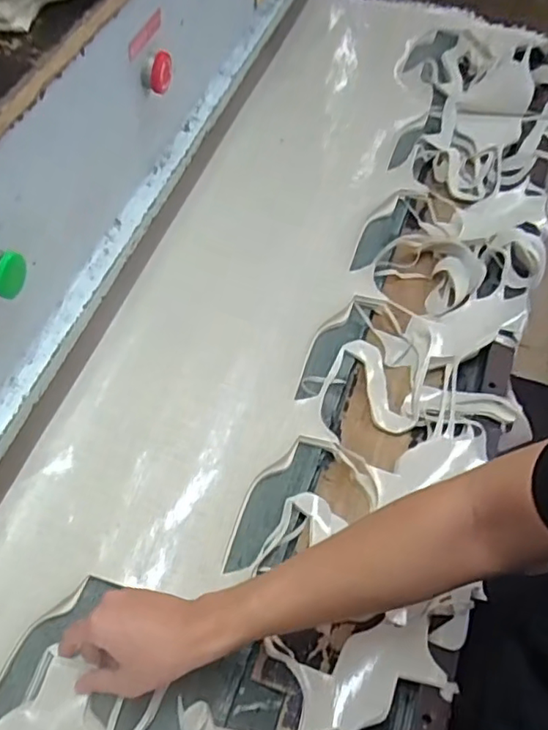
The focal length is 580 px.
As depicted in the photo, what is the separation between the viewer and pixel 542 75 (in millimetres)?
1099

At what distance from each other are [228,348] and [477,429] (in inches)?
11.78

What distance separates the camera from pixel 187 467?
624 mm

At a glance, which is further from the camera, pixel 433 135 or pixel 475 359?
pixel 433 135

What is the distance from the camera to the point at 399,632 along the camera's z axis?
52.4 cm

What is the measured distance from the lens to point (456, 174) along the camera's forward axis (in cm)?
98.4

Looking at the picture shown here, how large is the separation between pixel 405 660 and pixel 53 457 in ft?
1.345

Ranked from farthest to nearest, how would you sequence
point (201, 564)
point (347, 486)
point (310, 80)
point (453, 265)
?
point (310, 80)
point (453, 265)
point (347, 486)
point (201, 564)

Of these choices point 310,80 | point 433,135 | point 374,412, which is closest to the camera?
point 374,412

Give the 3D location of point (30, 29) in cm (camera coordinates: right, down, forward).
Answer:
(-21.6, -28.5, 53.6)

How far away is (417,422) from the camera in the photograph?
69.6 centimetres

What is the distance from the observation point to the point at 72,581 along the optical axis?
1.724 ft

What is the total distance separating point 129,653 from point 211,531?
0.167 m

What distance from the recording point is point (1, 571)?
51.8 centimetres

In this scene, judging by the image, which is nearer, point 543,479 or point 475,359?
point 543,479

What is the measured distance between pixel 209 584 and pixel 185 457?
0.149 meters

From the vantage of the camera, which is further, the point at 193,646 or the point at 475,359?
the point at 475,359

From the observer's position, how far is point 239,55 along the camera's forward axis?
953mm

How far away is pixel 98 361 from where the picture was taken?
0.683 metres

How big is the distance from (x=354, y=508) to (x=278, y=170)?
54.6 centimetres

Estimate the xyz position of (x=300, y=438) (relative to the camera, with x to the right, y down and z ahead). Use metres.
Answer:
(0.027, 0.087, 0.652)

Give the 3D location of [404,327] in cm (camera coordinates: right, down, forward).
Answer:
(16.4, -3.9, 80.1)

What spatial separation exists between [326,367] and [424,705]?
38.9 cm
